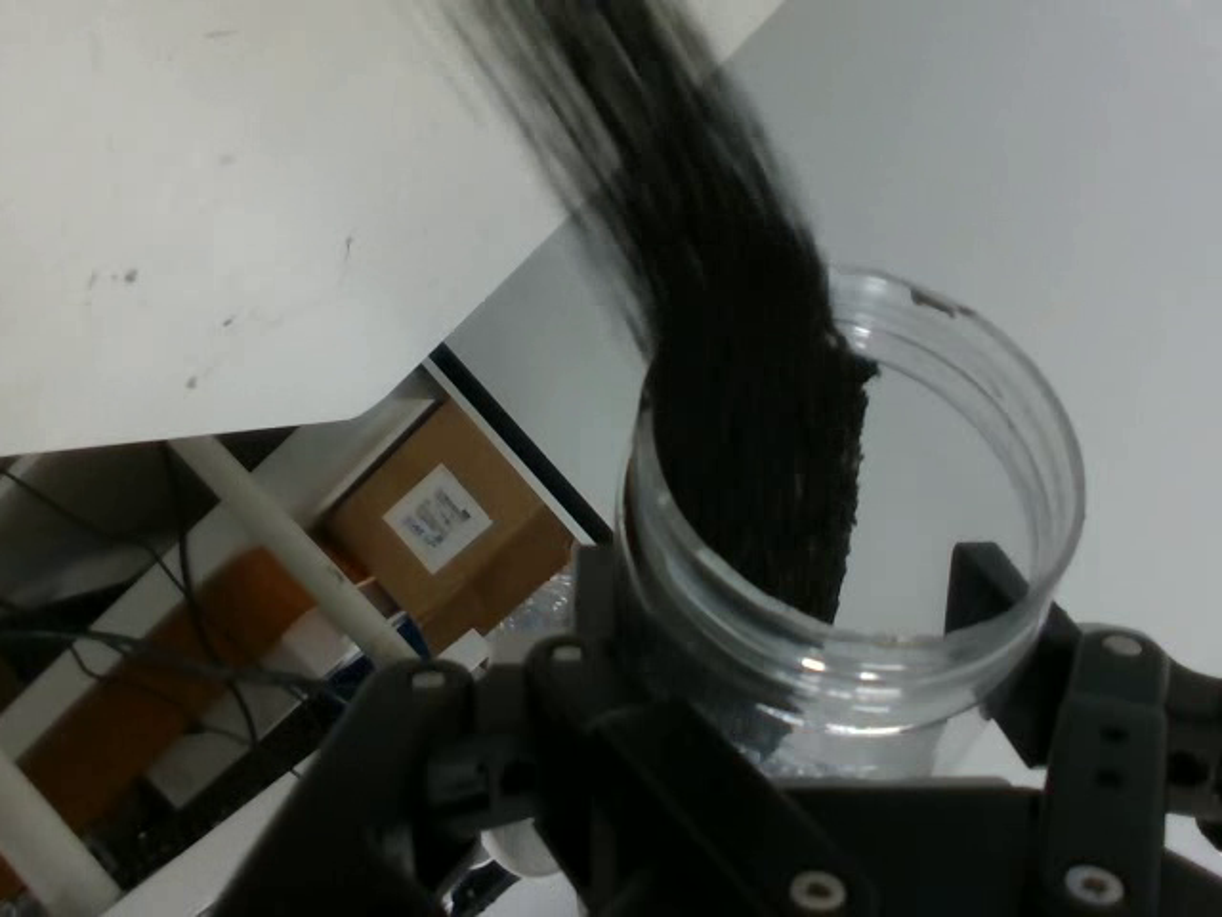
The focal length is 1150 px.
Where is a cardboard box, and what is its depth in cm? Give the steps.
Pixel: (440, 509)
Edge pixels: (387, 460), (514, 606)
Size in the image = sqrt((514 - 387)**2 + (606 - 460)**2) = 194 px
Actual size ~ 23.4 cm
Distance from the camera = focal length * actual size / size in the image = 1150 * 23.4 / 194 = 138.7 cm
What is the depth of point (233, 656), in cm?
127.5
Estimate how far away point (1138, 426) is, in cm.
106.8
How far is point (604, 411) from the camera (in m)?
1.22
